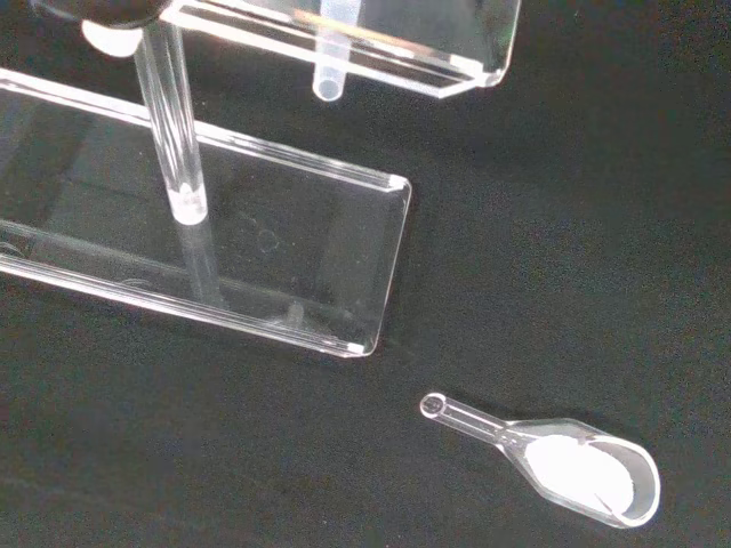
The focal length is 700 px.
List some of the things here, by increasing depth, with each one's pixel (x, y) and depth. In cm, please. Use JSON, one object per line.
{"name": "clear plastic tray", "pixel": [438, 48], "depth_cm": 15.6}
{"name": "clear plastic tube", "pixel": [160, 57], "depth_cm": 22.0}
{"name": "clear plastic tube", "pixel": [329, 78], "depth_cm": 22.4}
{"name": "clear plastic scoop", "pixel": [575, 465], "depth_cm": 30.7}
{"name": "clear plastic tube", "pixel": [470, 420], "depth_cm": 31.2}
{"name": "clear plastic tray", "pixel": [296, 247], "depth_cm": 33.4}

